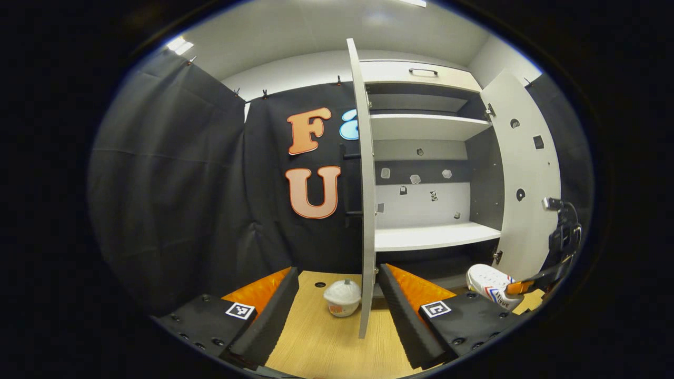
viewer distance to point (464, 222) (mm)	616
point (228, 223) ↔ point (457, 137) distance (mm)	1190
point (409, 143) or point (395, 272) farther away	point (409, 143)
